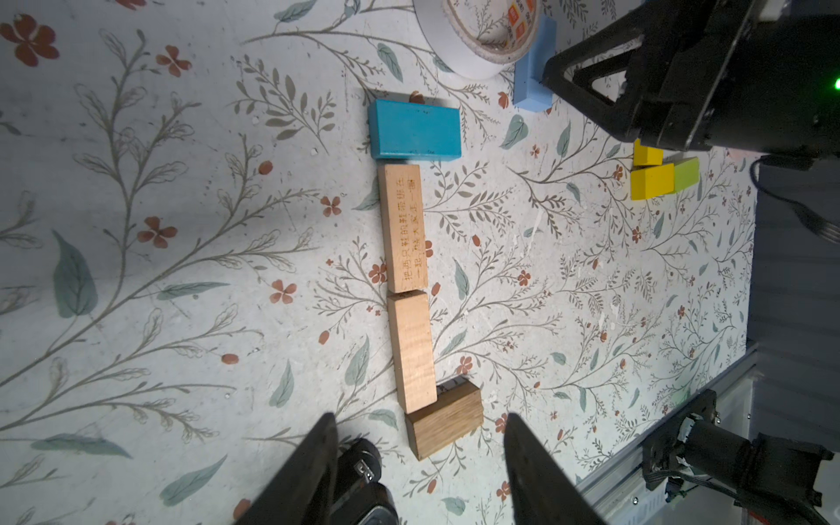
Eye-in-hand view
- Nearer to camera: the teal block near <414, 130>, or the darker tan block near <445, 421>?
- That would be the teal block.
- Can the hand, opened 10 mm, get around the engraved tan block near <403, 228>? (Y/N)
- N.
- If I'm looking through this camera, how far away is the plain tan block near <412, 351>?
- Close to 195 mm.
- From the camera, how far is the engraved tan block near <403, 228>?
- 185 mm from the camera.
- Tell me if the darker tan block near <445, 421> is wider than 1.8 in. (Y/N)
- N.
